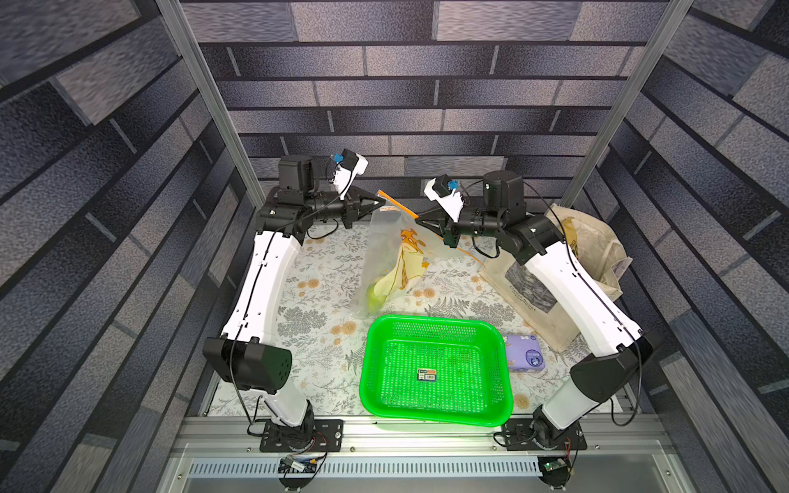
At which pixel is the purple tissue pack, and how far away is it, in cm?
(525, 352), 82.8 cm
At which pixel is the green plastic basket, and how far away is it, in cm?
(453, 369), 86.2 cm
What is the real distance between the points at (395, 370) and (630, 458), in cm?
63.5
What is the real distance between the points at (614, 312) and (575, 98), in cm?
73.8
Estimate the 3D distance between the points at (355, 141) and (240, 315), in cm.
72.7
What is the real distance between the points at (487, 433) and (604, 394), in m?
0.406
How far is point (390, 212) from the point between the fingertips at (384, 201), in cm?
3.1
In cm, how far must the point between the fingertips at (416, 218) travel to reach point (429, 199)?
10.1
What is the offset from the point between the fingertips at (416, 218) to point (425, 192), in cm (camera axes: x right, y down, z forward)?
1.1, -4.1, -10.1
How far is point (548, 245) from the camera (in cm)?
49.2
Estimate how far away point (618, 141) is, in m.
0.920
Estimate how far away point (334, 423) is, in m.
0.770
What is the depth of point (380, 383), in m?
0.839
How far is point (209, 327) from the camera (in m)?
0.878
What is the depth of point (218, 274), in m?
0.914
